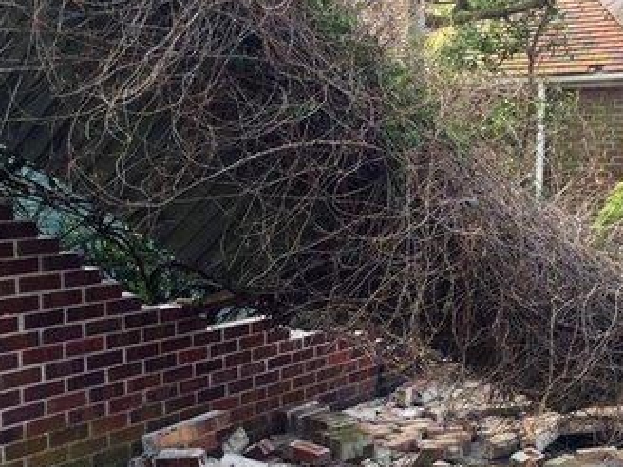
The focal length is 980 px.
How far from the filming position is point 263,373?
18.8ft

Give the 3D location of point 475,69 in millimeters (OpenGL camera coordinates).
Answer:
(1114, 1110, -6713)

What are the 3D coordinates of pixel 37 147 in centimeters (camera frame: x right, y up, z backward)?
(-96, 30, -351)

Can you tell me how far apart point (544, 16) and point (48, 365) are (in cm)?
682

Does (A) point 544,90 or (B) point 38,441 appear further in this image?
(A) point 544,90

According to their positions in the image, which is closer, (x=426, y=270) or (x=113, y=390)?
(x=426, y=270)

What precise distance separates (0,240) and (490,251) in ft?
6.84

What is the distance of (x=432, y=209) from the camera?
13.1 ft

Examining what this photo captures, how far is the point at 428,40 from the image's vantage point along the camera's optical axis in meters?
5.25

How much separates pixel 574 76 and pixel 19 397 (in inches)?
412

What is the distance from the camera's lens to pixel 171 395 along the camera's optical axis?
508 centimetres

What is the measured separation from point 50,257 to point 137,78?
1372 mm

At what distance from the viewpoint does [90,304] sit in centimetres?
462

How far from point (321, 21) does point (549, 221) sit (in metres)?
1.60

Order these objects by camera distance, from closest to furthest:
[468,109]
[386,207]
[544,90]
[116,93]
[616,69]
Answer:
[116,93] < [386,207] < [468,109] < [544,90] < [616,69]

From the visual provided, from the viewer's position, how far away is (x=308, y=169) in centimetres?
373

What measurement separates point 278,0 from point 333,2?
311 millimetres

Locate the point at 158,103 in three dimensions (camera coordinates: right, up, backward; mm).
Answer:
(-529, 448, -3460)

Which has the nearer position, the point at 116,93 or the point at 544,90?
the point at 116,93

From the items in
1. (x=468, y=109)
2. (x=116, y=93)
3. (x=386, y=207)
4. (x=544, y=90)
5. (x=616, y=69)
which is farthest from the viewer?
(x=616, y=69)

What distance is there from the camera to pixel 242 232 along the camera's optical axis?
385 centimetres

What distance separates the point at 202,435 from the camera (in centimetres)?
509

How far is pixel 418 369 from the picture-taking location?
15.7 ft
